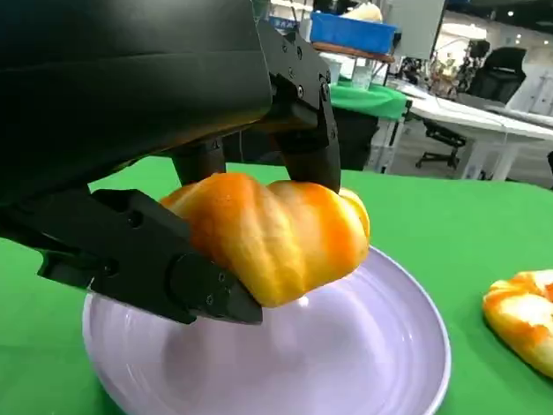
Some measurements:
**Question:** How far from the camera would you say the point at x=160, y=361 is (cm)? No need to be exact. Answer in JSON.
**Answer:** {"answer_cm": 17}

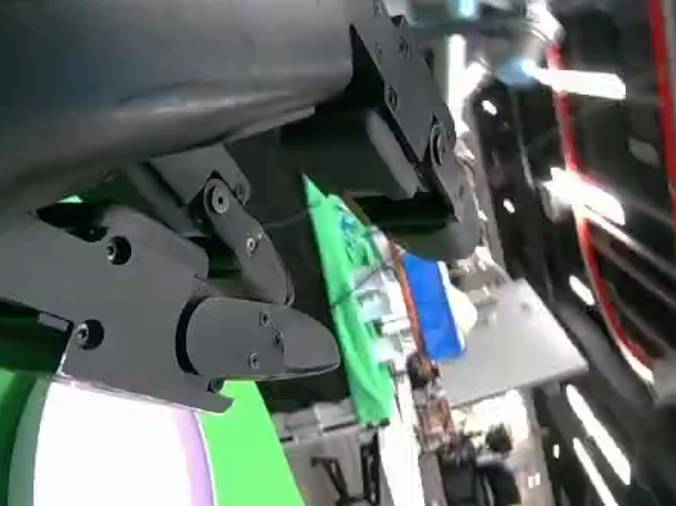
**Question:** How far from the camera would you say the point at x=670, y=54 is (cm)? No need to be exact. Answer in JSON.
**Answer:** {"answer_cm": 379}

